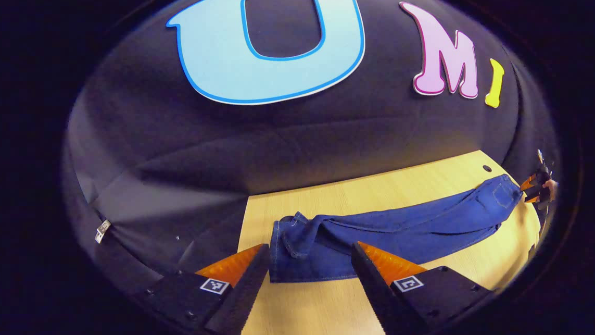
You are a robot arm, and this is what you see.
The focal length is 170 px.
- further back: the spot at 237,88 or the spot at 309,193: spot at 309,193
- the spot at 195,173 vs the spot at 239,56 closest: spot at 239,56
- measured depth of the spot at 190,148 (inches): 11.9
